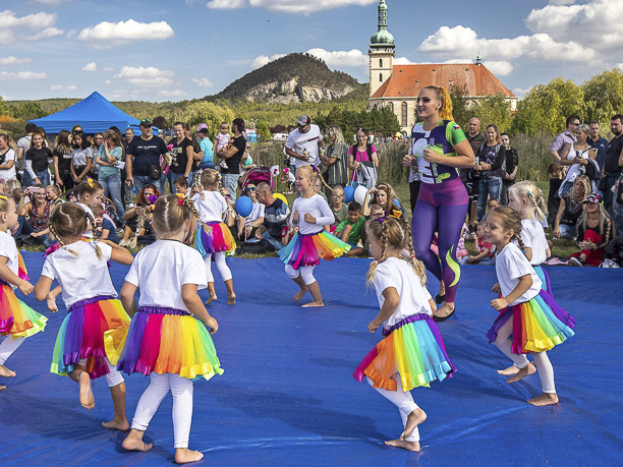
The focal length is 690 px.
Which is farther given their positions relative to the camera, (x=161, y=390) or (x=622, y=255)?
(x=622, y=255)

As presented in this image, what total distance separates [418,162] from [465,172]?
15.5 ft

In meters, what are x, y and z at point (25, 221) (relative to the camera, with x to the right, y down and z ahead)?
(-3.95, -0.17, 9.31)

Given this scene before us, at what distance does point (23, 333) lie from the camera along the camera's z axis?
3.96 metres

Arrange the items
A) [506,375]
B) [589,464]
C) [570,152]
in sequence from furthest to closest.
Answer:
[570,152], [506,375], [589,464]

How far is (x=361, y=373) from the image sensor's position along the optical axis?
10.4 feet

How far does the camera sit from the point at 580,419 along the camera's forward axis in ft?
11.3

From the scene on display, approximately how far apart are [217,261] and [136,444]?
3156mm

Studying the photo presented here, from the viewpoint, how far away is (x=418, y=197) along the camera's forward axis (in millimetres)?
5254

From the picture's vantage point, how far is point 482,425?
11.0ft

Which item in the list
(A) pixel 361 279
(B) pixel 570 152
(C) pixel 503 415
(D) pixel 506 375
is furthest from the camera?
(B) pixel 570 152

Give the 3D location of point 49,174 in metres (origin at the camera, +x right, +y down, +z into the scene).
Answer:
(-4.17, -0.94, 10.72)

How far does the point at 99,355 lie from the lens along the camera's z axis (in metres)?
3.20

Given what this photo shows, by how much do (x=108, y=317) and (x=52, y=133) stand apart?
1629 centimetres

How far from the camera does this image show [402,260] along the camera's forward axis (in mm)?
3236

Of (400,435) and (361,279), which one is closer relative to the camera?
(400,435)

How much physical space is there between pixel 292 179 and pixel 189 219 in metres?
7.46

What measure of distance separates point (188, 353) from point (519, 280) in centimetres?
181

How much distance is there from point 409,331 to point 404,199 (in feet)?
41.7

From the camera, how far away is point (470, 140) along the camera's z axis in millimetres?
9427

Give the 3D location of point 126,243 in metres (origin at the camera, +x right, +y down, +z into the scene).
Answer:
(-2.47, 0.14, 9.07)

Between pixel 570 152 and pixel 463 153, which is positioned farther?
pixel 570 152

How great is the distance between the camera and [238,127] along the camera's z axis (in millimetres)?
9432
